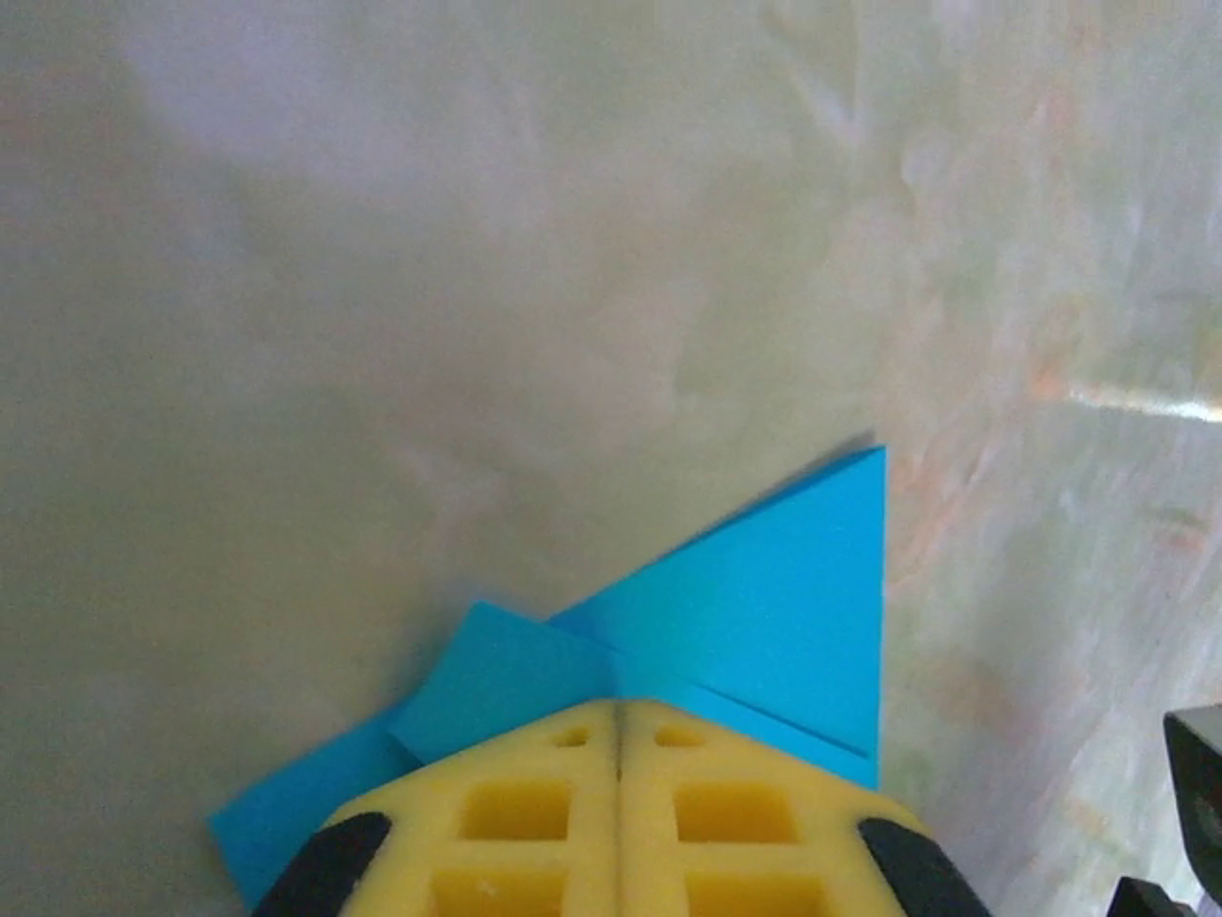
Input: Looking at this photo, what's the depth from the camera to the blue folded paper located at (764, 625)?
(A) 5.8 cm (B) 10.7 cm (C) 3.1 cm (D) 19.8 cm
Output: B
